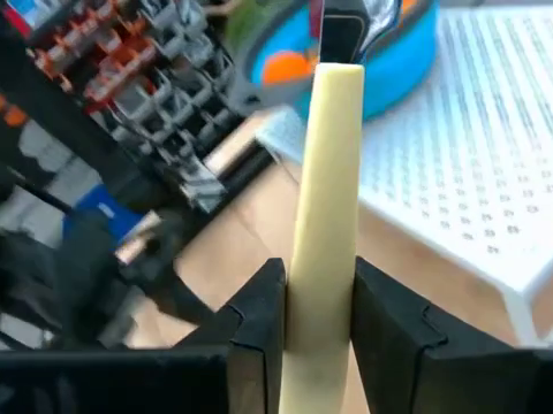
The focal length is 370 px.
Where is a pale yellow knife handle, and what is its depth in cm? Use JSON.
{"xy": [324, 258], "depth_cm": 9.1}
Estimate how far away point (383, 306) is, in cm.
7.3
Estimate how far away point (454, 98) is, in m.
0.287
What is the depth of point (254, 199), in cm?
59.2
